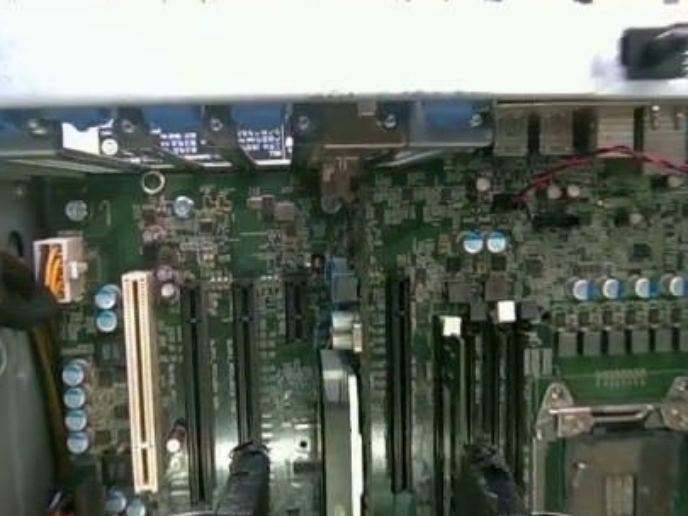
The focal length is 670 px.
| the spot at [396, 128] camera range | 6.3 inches |
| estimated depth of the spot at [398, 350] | 10.5 inches |
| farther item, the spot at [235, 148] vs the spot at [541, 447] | the spot at [541, 447] |
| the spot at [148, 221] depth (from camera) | 10.3 inches |
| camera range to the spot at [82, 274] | 10.1 inches |
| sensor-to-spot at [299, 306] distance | 10.4 inches |
